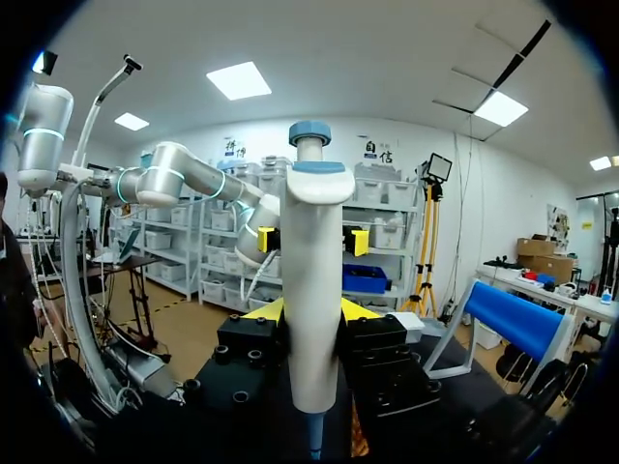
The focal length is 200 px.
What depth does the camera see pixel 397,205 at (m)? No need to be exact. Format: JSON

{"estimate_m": 1.8}

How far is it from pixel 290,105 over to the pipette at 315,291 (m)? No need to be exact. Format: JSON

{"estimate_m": 2.7}

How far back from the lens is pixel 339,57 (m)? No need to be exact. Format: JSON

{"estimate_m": 1.4}

